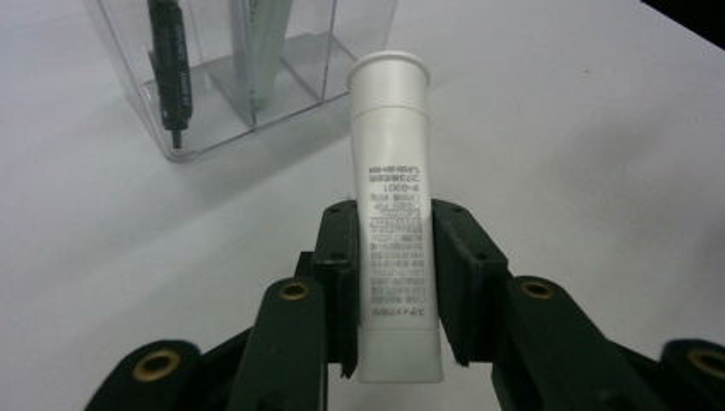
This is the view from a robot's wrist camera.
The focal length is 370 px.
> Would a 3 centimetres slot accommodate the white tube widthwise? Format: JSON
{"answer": true}
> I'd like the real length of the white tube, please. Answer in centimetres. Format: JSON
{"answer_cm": 8}
